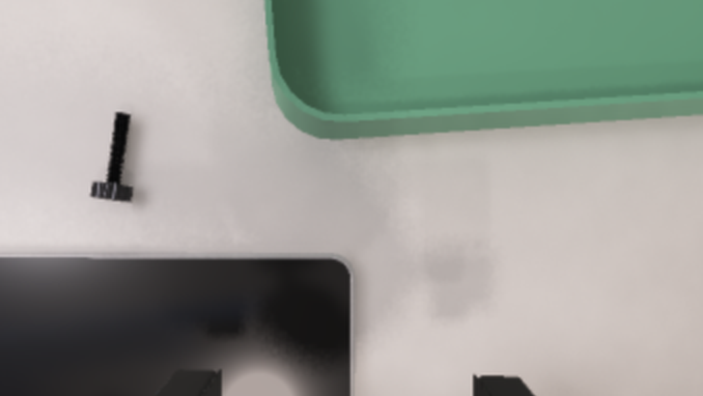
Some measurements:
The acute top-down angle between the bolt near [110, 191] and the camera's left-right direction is 83 degrees.
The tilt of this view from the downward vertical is 7 degrees.
